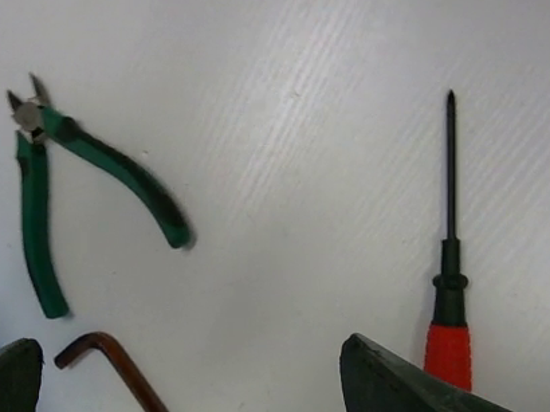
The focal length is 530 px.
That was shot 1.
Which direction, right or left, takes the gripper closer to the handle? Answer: Left
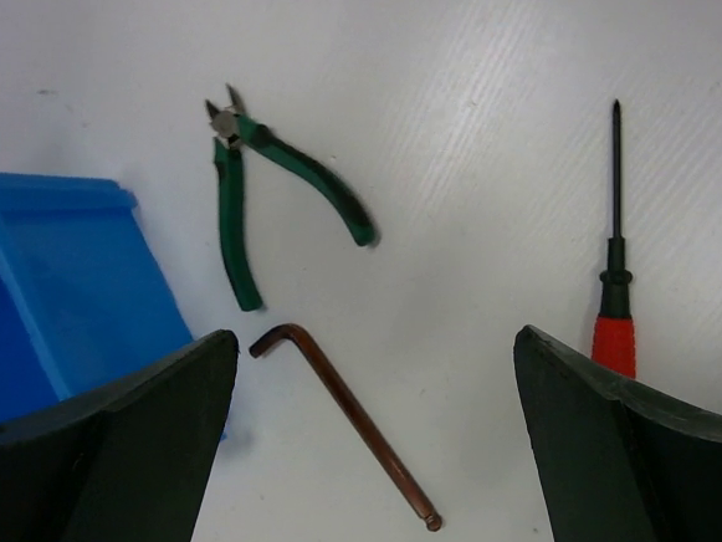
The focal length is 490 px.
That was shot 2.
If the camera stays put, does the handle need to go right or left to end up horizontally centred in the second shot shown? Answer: Right
